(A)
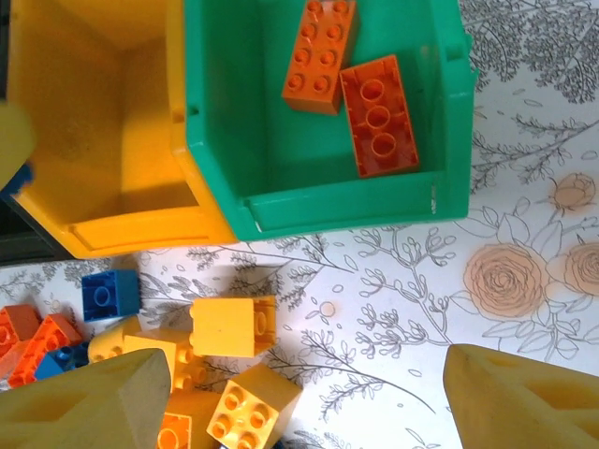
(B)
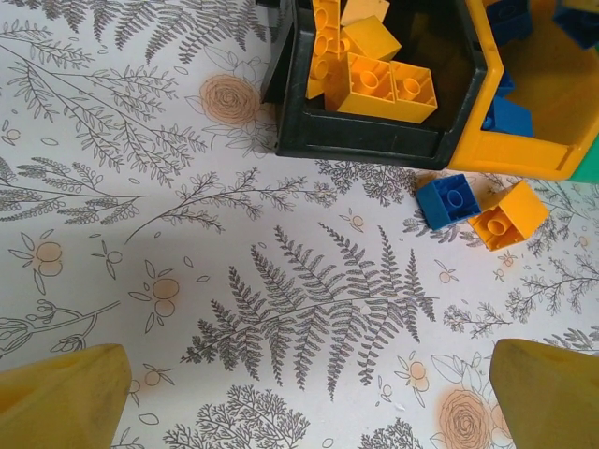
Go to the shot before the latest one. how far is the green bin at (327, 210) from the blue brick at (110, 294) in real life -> ~16.3 cm
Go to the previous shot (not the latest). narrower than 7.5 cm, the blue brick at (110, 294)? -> yes
